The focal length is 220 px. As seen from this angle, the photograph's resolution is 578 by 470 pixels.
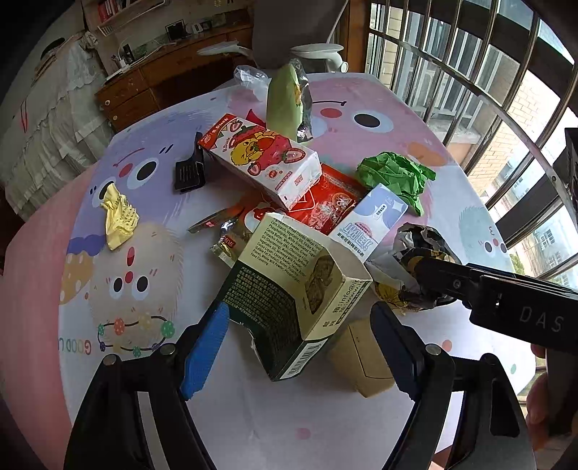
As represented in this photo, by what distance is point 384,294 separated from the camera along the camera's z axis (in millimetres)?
173

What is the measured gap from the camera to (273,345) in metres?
0.156

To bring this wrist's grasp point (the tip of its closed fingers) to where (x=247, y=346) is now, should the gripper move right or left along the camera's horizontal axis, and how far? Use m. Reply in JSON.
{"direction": "left", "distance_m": 0.044}

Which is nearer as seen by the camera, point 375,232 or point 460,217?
point 375,232

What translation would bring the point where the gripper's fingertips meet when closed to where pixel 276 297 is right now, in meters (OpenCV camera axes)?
(-0.016, 0.001, 0.027)

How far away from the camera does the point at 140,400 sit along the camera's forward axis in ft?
0.500

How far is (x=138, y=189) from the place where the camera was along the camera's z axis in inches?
10.76

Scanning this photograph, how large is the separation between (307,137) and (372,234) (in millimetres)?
135

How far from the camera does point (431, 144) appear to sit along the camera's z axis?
0.279 m

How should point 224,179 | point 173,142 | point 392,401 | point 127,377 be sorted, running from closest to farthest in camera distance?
point 127,377, point 392,401, point 224,179, point 173,142

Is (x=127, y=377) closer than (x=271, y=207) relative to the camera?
Yes

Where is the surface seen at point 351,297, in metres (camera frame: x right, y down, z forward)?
(0.031, 0.029, 0.126)

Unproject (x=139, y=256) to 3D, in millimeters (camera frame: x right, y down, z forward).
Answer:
(-196, 11, 224)

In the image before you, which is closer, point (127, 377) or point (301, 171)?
point (127, 377)

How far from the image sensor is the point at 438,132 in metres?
1.236

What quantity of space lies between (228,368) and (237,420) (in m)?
0.053

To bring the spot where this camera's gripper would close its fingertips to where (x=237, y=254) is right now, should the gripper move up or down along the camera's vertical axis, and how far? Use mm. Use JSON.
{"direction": "up", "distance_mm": 29}

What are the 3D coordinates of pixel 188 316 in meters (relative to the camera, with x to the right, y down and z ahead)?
(-0.109, 0.067, 0.193)

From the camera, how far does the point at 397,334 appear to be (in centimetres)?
8.4

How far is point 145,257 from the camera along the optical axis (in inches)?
8.79

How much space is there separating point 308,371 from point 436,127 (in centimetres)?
177.7

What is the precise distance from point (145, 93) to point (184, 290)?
4.559ft

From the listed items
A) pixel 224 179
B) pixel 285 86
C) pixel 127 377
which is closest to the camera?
pixel 127 377

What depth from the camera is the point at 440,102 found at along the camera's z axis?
3.606 ft

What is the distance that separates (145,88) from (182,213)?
1295 mm

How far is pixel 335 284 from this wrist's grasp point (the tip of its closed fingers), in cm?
2.7

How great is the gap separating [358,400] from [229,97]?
0.531 metres
